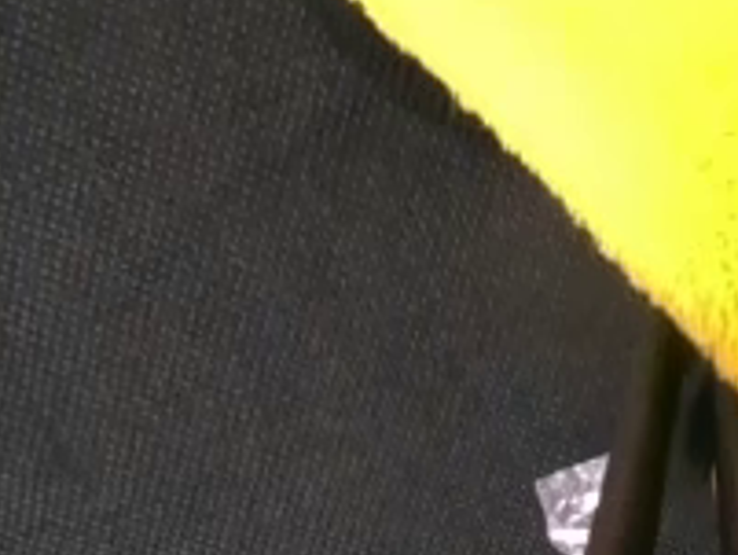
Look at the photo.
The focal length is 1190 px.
Compute the depth of the surface at <159, 112> in camera coordinates.
From where the picture was taken, the surface at <159, 112> is about 18.9 centimeters away.
Which lies at a shorter distance from the camera: the surface at <60, 549> or the surface at <570, 328>?
Out of the surface at <60, 549> and the surface at <570, 328>, closest to the camera is the surface at <570, 328>.
Is the surface at <460, 303> out past 30 centimeters from the camera?
no
In the actual world, the surface at <174, 240> is how far from the surface at <159, 112>?
Going straight from the surface at <174, 240> to the surface at <159, 112> covers 2.0 centimeters.
